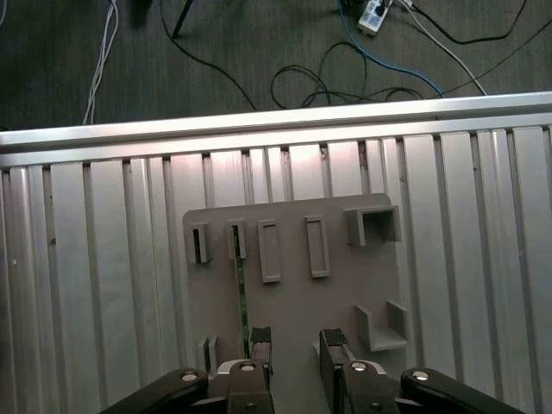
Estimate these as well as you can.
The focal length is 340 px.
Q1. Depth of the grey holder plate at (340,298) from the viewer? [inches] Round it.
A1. Approx. 13 inches.

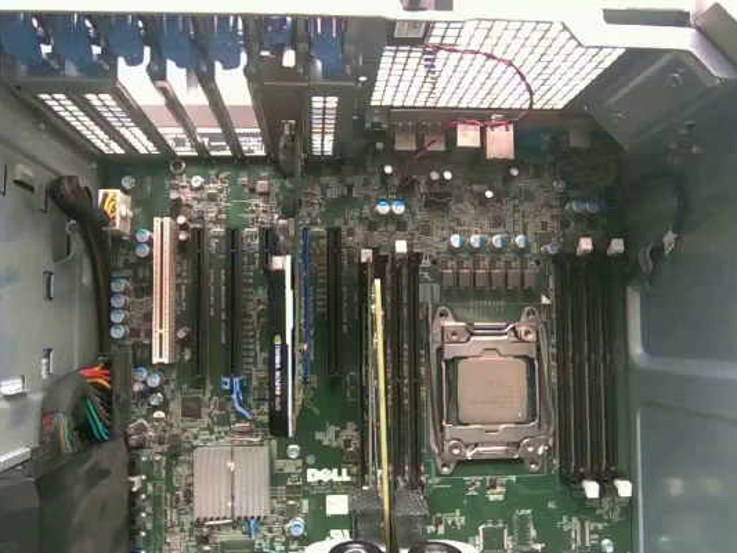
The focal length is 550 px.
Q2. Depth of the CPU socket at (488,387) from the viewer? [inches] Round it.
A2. Approx. 13 inches.

